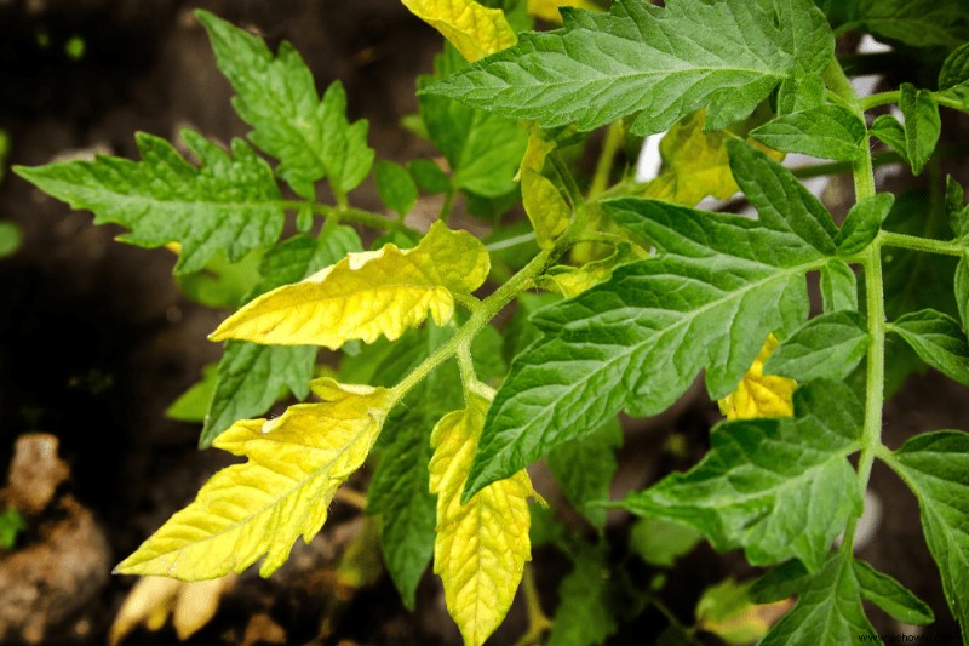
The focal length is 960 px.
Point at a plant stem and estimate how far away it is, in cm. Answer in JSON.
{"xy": [476, 321], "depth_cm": 19.7}
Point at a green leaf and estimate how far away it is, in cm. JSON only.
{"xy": [661, 319], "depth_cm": 17.3}
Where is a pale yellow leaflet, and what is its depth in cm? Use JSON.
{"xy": [366, 295], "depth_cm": 18.8}
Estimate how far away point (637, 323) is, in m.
0.173
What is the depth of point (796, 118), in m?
0.185
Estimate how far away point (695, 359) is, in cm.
17.3
